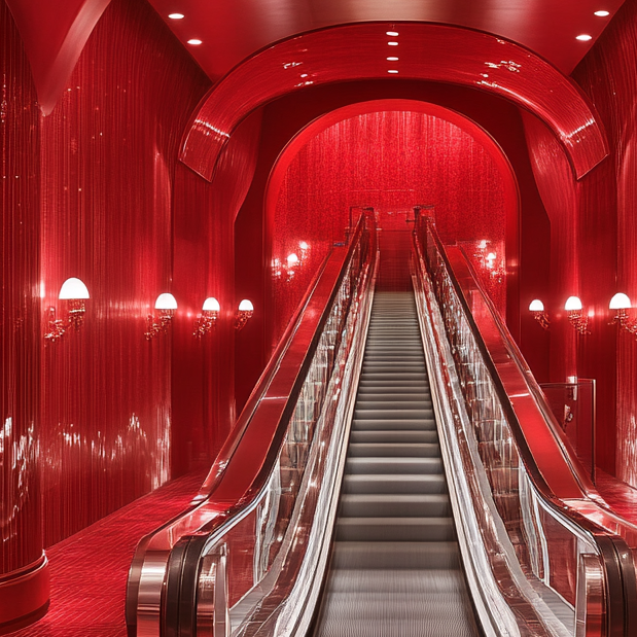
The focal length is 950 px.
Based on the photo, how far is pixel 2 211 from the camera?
6097mm

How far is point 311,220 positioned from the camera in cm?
2222

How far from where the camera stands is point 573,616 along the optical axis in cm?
418

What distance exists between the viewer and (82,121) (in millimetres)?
8872

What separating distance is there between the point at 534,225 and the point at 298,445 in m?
10.8

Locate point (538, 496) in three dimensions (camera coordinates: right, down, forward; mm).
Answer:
(1101, 889, 4716)

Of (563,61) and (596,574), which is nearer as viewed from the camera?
(596,574)

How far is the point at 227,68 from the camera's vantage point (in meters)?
13.0

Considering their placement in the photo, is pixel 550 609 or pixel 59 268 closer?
pixel 550 609

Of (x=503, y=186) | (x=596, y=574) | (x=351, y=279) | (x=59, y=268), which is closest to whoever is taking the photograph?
(x=596, y=574)

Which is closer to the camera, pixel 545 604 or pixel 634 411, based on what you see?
pixel 545 604

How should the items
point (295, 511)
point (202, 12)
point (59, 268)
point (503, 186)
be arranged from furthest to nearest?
point (503, 186), point (202, 12), point (59, 268), point (295, 511)

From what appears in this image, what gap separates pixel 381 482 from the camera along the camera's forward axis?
7841 millimetres

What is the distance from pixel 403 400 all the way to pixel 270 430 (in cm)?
443

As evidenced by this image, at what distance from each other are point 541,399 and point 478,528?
3.16 feet

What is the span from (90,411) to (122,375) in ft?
3.64

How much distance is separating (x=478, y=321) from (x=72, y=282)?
12.0 feet

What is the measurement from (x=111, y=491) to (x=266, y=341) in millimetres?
7534

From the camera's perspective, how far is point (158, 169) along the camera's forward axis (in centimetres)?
1160

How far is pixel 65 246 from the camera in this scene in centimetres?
845

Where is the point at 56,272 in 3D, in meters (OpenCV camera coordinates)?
(-2.21, -0.40, 8.21)

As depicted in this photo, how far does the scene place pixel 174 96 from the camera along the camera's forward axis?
12102mm

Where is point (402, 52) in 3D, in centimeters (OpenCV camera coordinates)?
(116, -367, 1293)
